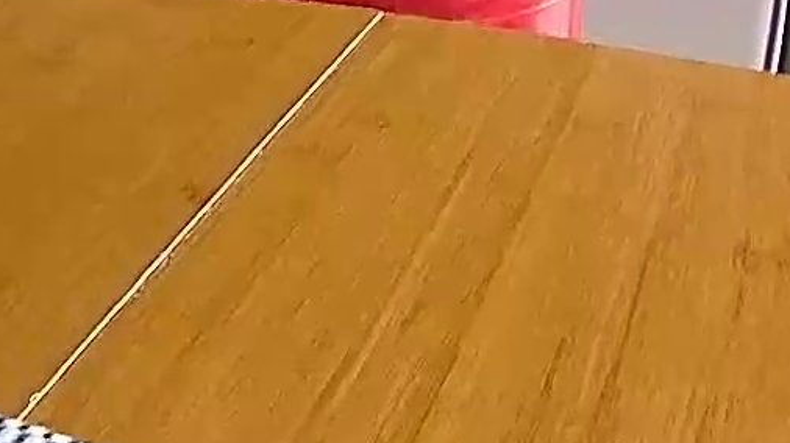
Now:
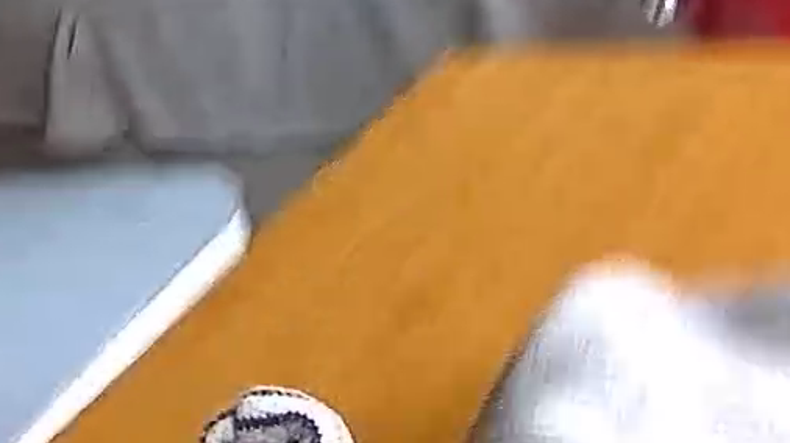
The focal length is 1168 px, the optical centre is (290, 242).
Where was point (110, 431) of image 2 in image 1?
out of view
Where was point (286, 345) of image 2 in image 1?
out of view
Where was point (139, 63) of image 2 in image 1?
out of view
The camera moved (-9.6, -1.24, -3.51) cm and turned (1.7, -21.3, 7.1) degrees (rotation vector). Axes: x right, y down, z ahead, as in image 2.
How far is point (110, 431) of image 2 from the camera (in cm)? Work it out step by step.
Same point in image 1: out of view, so can't triangulate
Depth by eye: about 44.7 cm
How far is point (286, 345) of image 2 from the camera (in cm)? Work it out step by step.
Same point in image 1: out of view, so can't triangulate
Depth by eye: about 45.8 cm
